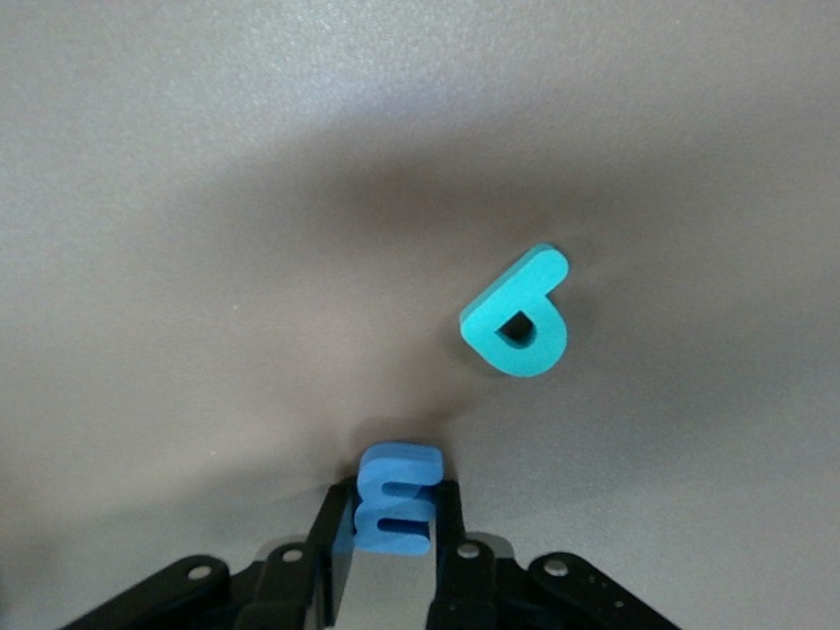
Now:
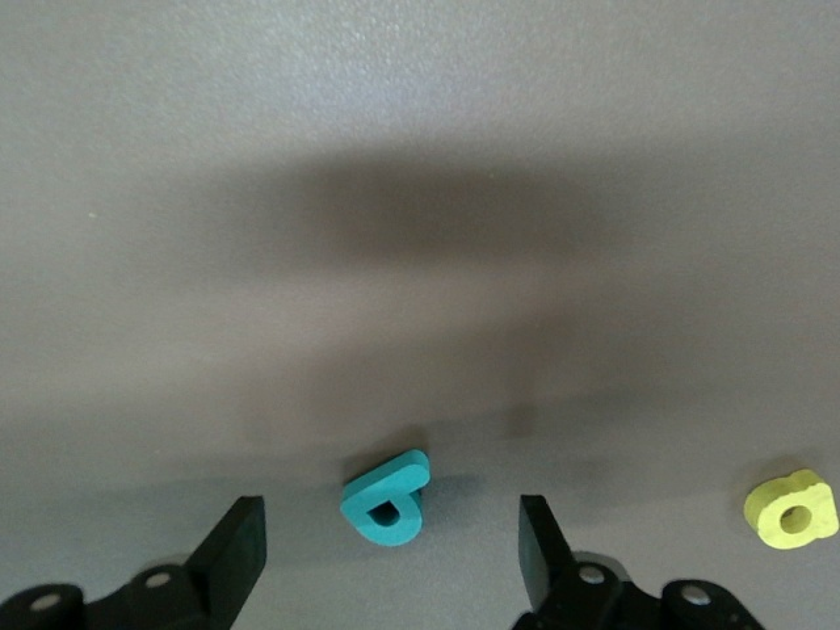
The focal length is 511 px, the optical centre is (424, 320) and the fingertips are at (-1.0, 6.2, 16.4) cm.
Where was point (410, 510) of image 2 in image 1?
[548, 319]
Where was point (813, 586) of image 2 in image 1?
out of view
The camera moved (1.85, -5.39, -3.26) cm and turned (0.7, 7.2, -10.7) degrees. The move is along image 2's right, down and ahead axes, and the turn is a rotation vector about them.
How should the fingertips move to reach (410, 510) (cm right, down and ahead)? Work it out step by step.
Same point in image 1: (548, 319)
Lens distortion: small
Without the rotation = (548, 319) rotated by (-0.7, -7.2, 10.7) degrees = (480, 342)
Parallax in y = 342 - 510 = -168 px
Pixels from centre = 342 - 320 = 22 px
Depth = (focal length · move down - pixels from centre · move ahead) / parallax = (511 · (-5.39) - 22 · (-3.26)) / (-168) = (-2754.29 - (-71.72)) / (-168) = -2682.57 / (-168) = 16.0 cm
Right of the camera = (x - centre x) · depth / focal length = (410 - 424) · 16.0 / 511 = -0.4 cm
Down from the camera = (y - centre y) · depth / focal length = (510 - 320) · 16.0 / 511 = 5.9 cm
Offset = (right, down, depth) - fingertips = (-0.4, 5.9, 16.0) - (-1.0, 6.2, 16.4) = (0.6, -0.3, -0.4) cm
Would closing now pinch that exact spot? yes
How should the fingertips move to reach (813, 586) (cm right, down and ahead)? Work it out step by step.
Same point in image 1: out of view, so can't triangulate
Estimated depth ≈ 18.6 cm
Right of the camera ≈ 14.3 cm
Down from the camera ≈ 9.8 cm
Offset = (right, down, depth) - fingertips = (14.3, 9.8, 18.6) - (-1.0, 6.2, 16.4) = (15.3, 3.6, 2.2) cm
Would closing now pinch that exact spot? no
